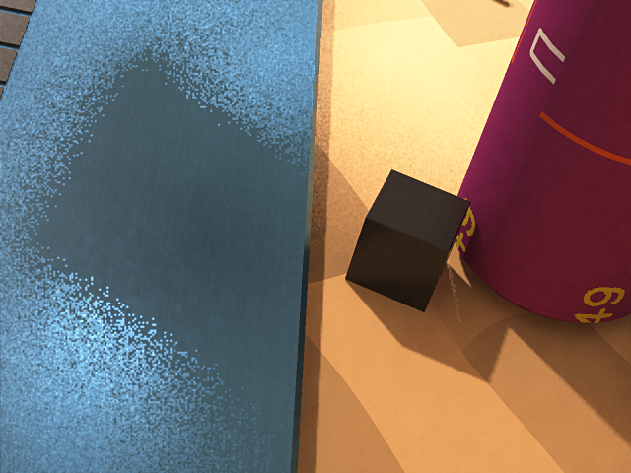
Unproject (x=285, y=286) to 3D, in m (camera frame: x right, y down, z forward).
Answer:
(-0.008, 0.013, 0.341)

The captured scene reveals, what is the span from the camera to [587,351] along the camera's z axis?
36.6cm

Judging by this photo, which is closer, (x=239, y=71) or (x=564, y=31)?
(x=564, y=31)

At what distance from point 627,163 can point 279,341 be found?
10.0cm

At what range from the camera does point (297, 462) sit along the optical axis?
0.30 meters

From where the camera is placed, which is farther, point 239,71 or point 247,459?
point 239,71

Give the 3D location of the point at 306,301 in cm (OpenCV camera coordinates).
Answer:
(-0.2, 1.7, 34.1)

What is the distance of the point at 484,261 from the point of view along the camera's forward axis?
0.37 m

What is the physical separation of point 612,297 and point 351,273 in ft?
0.24

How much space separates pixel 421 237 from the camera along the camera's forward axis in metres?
0.35

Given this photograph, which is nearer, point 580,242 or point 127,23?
point 580,242

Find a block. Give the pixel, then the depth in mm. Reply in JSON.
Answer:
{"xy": [406, 239], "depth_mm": 349}

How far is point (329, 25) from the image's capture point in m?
0.46

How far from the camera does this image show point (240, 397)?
0.31m

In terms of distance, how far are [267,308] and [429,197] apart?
0.06 meters

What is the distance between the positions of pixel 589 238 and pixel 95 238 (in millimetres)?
132

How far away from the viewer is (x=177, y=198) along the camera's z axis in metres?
0.36

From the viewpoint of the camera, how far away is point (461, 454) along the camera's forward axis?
0.33 m
